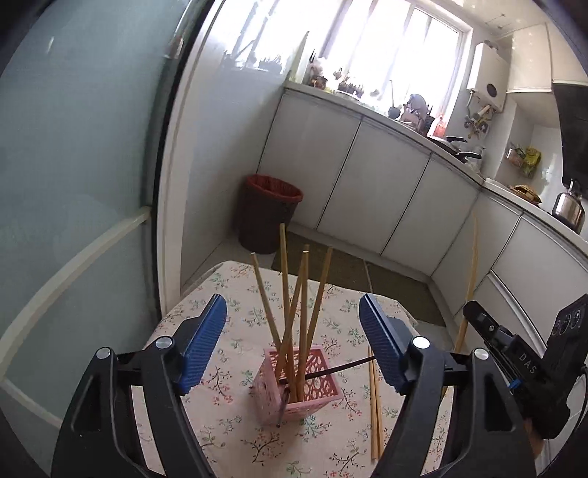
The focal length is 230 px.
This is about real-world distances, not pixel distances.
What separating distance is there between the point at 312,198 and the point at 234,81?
747mm

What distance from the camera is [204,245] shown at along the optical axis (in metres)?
0.794

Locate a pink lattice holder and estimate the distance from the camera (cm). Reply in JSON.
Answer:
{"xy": [294, 382], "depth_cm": 22.7}

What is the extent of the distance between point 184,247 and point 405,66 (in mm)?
1946

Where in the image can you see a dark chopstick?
(342,368)

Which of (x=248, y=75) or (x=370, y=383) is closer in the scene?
(x=370, y=383)

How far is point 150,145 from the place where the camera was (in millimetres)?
195

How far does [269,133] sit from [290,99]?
203 millimetres

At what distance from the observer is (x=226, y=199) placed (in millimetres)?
855

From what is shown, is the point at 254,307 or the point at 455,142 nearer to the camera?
the point at 254,307

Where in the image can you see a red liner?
(283,191)

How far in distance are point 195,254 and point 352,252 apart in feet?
2.827

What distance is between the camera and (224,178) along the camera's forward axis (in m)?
0.744

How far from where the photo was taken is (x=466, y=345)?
75.1 centimetres

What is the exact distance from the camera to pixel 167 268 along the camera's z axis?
0.315m

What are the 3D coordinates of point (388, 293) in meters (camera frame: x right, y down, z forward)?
(0.492, 0.270, 1.094)

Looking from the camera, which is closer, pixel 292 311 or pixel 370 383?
pixel 292 311

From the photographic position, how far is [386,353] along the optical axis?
0.079 m

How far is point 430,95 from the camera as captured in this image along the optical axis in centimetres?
129.6

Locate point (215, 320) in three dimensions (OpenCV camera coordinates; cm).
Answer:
(-3.7, 3.7, 9.9)

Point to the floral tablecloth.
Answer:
(228, 434)
